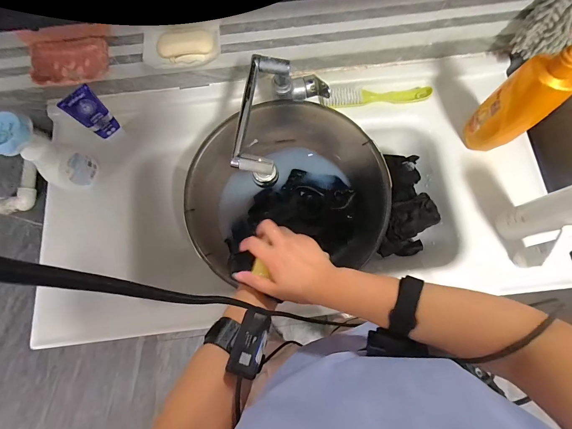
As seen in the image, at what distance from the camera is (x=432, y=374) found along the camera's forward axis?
270 mm

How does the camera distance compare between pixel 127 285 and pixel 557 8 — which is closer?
pixel 127 285

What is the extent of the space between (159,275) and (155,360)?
826 mm

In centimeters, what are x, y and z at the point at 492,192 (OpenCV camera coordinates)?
(42.3, -4.5, 59.8)

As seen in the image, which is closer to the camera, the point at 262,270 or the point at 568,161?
the point at 262,270

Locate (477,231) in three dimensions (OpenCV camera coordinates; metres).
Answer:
(0.384, 0.034, 0.588)

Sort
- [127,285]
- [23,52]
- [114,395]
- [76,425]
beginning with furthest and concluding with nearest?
1. [114,395]
2. [76,425]
3. [23,52]
4. [127,285]

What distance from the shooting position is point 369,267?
2.025 ft

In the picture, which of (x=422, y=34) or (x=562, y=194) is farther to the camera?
(x=422, y=34)

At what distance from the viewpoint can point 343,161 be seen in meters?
0.623

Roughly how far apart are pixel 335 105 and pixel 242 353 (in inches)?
20.60

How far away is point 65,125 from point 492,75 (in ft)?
3.157

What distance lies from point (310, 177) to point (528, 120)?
0.396 metres

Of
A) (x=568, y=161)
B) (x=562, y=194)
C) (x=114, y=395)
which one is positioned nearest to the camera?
(x=562, y=194)

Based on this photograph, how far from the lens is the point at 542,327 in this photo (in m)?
0.281

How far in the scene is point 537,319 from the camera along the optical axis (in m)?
0.286

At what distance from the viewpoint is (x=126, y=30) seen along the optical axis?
494 millimetres

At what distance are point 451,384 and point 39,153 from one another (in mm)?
665

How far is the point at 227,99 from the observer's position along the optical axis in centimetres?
65.1

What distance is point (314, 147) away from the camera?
66.4 centimetres

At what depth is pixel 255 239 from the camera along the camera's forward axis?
40.1 centimetres

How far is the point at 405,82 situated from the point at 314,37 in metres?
0.239

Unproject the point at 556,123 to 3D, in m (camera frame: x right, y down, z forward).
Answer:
(0.566, -0.191, 0.613)
